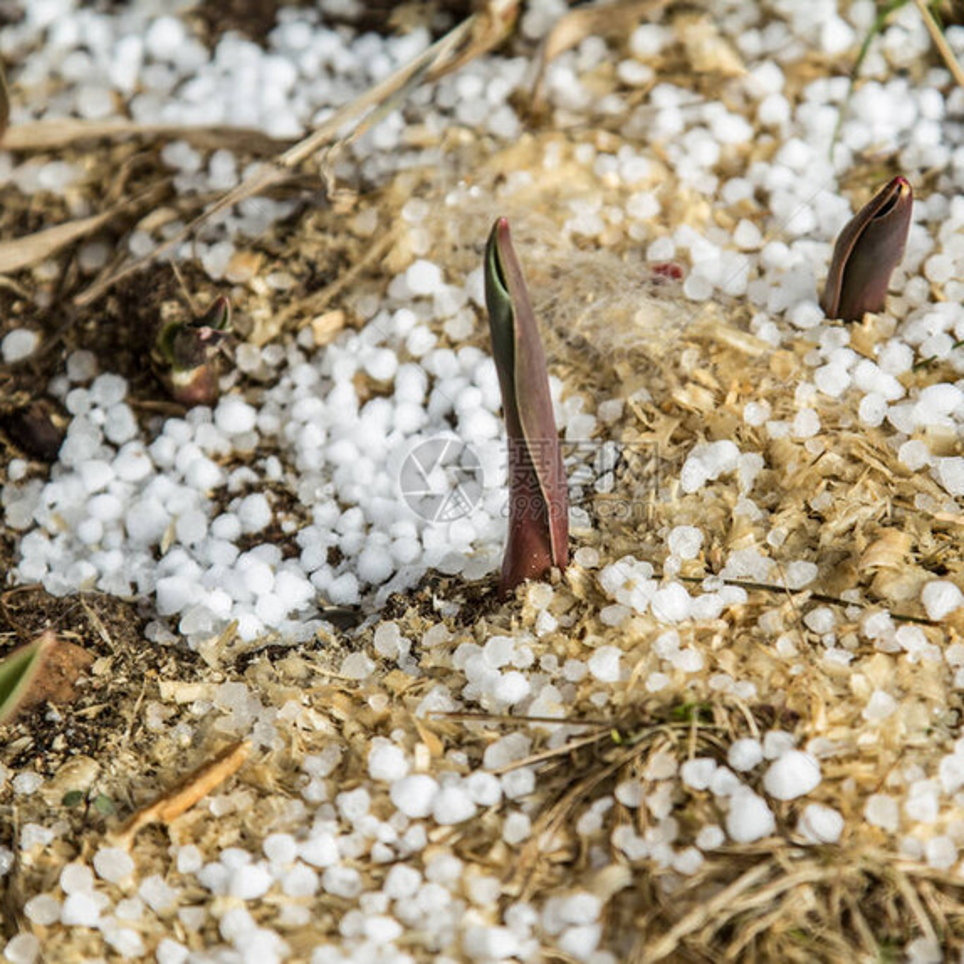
(1) Depth estimate for the tulip sprout near (526, 420), please. Report lengths in centimetres.
Solution: Somewhere near 34.8 centimeters.
(2) So how long's the tulip sprout near (526, 420) in centimetres?
Solution: It measures roughly 6.3 centimeters.
